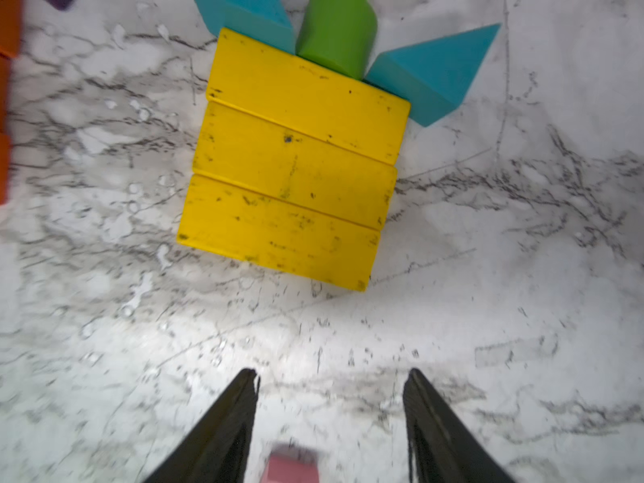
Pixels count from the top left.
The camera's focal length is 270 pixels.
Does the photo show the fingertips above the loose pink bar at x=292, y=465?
Yes
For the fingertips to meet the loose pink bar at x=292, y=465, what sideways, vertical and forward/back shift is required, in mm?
Left by 22 mm, down by 82 mm and forward by 17 mm
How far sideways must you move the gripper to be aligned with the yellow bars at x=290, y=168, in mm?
Left by 20 mm
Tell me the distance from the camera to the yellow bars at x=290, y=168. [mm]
123 mm
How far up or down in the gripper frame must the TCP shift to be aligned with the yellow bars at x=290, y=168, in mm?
Up by 59 mm
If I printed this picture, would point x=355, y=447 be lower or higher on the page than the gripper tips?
Lower
